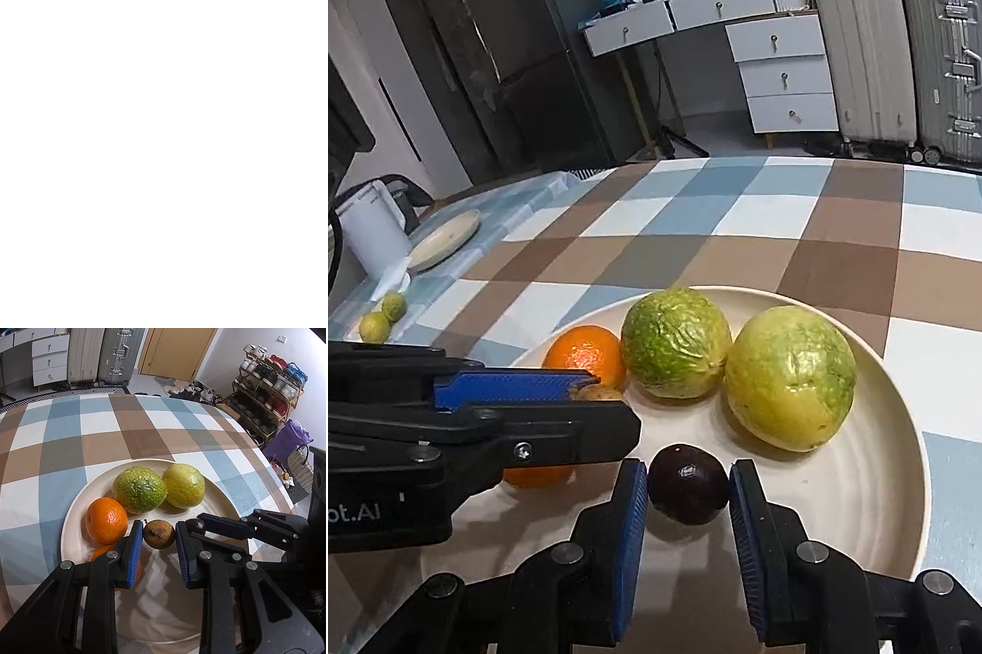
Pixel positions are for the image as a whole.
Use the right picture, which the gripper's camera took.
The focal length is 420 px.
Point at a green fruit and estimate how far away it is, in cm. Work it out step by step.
Pixel: (675, 342)
Opposite edges: (657, 398), (691, 287)
Apparent size = sqrt((691 - 657)**2 + (398 - 287)**2) = 116 px
Actual size ~ 4.5 cm
Distance = focal length * actual size / apparent size = 420 * 4.5 / 116 = 16.3 cm
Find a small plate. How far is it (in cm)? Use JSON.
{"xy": [446, 234], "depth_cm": 74.2}
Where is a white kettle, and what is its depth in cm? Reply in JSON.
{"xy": [373, 231], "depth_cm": 74.1}
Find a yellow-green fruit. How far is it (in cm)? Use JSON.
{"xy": [791, 378], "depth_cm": 12.8}
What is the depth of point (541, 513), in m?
0.163
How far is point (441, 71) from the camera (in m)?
1.673
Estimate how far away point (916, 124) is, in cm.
109.6
